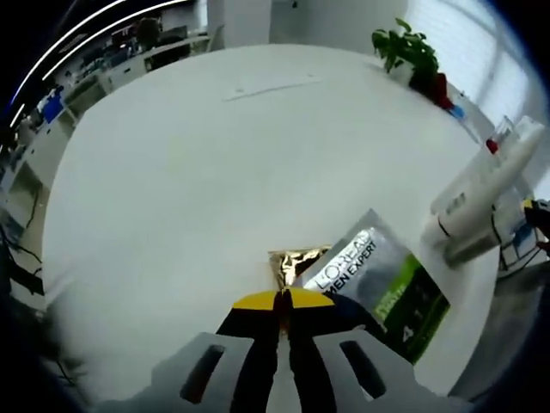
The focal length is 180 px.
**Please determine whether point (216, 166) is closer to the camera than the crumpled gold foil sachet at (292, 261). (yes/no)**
no

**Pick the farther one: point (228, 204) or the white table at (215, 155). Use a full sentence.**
Given point (228, 204) and the white table at (215, 155), the farther one from the lens is the white table at (215, 155).

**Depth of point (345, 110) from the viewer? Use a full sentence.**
The camera is separated from point (345, 110) by 283 mm.

